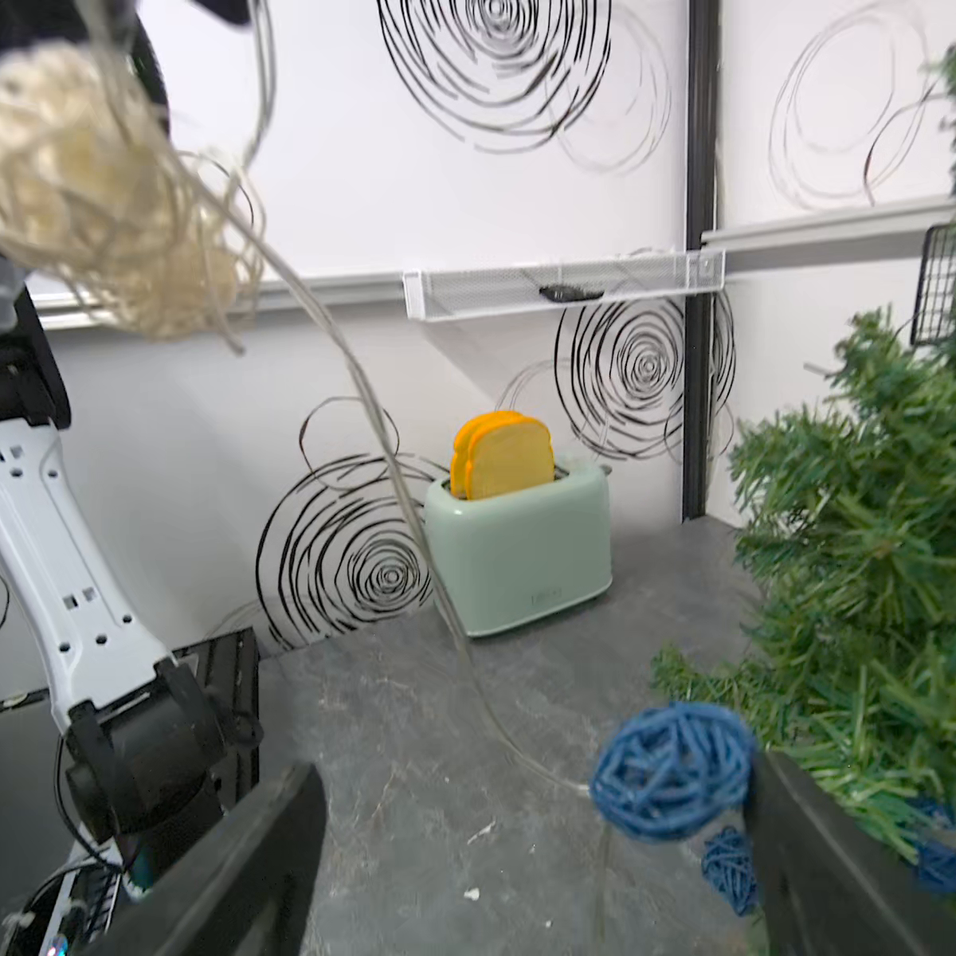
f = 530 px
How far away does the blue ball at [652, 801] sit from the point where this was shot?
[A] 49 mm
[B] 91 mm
B
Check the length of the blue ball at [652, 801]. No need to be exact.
29 mm
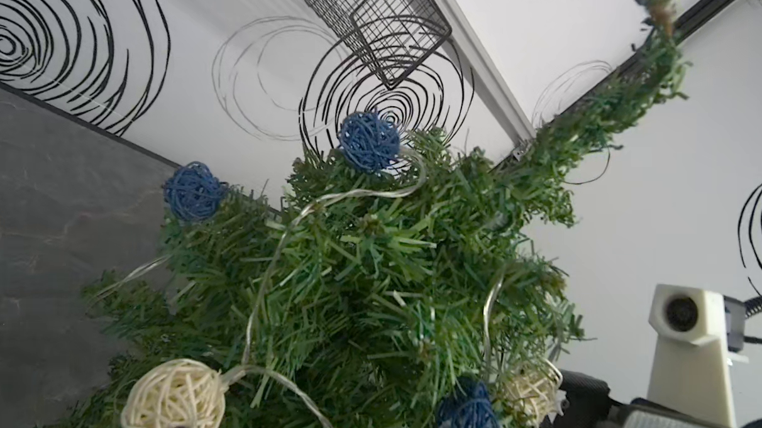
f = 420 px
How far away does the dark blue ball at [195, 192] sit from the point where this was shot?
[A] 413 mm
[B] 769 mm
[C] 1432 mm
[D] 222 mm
D
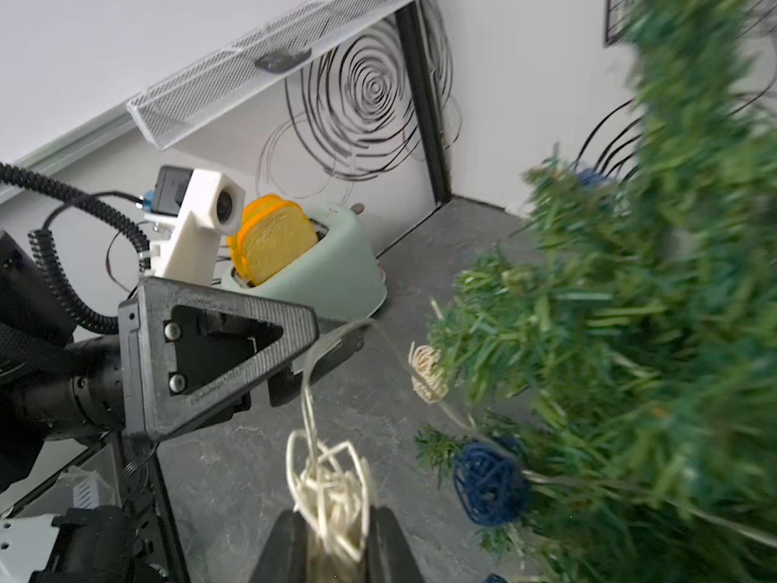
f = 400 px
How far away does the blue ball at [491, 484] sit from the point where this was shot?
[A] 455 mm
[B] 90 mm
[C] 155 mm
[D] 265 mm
C
